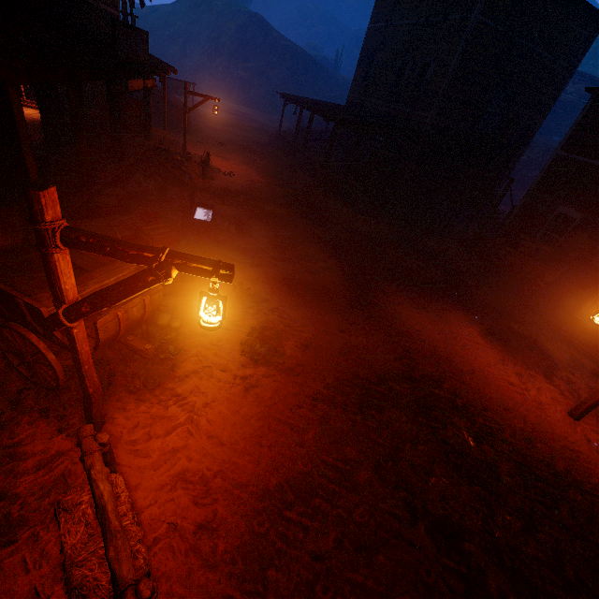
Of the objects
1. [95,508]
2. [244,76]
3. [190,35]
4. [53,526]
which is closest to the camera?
[95,508]

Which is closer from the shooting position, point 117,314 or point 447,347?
point 117,314

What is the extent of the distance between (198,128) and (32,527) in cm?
2579

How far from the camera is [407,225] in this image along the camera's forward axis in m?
16.3

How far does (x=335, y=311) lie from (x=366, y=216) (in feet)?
30.4

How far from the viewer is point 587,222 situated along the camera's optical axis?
11.3 metres

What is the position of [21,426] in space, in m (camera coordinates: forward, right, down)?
(4.01, -3.73, 1.70)

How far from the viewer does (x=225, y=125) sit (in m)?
27.5

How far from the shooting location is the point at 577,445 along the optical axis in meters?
6.31

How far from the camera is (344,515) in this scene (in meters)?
4.13

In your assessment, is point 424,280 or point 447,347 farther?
point 424,280

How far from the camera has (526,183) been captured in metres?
30.6

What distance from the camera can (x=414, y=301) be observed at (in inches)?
377

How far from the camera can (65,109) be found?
10000 mm

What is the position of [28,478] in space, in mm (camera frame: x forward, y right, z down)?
(3578, -3237, 2141)

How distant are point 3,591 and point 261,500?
2.59 m

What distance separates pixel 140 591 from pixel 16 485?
227cm

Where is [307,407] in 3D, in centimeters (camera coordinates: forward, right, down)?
(537, 14, 194)

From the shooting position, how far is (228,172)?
1541 cm

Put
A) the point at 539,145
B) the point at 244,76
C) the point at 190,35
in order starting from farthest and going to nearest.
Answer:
the point at 190,35, the point at 244,76, the point at 539,145

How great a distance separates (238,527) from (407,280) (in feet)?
29.9

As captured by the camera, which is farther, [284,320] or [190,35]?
[190,35]

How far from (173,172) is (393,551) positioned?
13.3m
